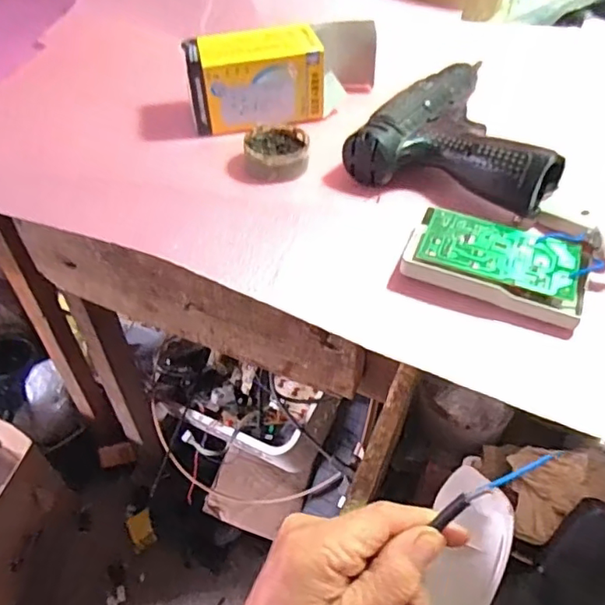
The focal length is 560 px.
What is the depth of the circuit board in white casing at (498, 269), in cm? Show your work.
Edges: (411, 233), (585, 290)
Real size ≈ 12.4 cm
Apparent size = √((585 − 411)² + (290 − 233)²) = 183 px
Depth = focal length × real size ÷ apparent size = 560 × 12.4 ÷ 183 = 37.9 cm
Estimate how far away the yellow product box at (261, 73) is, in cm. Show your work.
Edges: (189, 88), (324, 71)
Real size ≈ 12.4 cm
Apparent size = √((324 − 189)² + (88 − 71)²) = 136 px
Depth = focal length × real size ÷ apparent size = 560 × 12.4 ÷ 136 = 51.1 cm
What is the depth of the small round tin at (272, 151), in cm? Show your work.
Edges: (243, 153), (308, 153)
Real size ≈ 5.5 cm
Apparent size = 308 − 243 = 65 px
Depth = focal length × real size ÷ apparent size = 560 × 5.5 ÷ 65 = 47.4 cm
